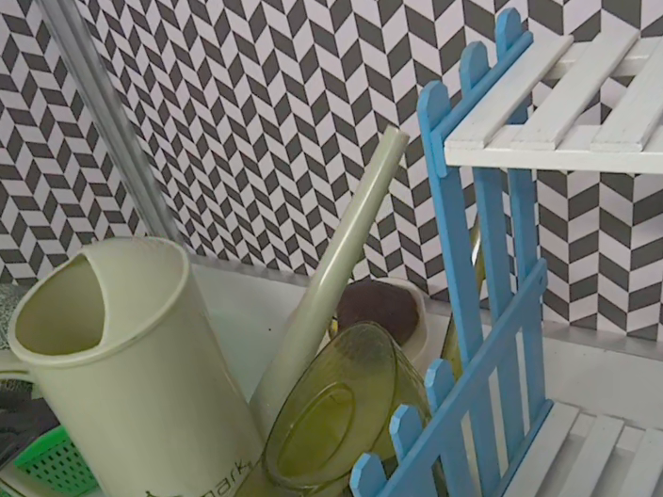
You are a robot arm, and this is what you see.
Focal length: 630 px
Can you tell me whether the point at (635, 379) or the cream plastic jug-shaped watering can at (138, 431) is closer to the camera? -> the cream plastic jug-shaped watering can at (138, 431)
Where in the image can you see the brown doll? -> no brown doll in this image
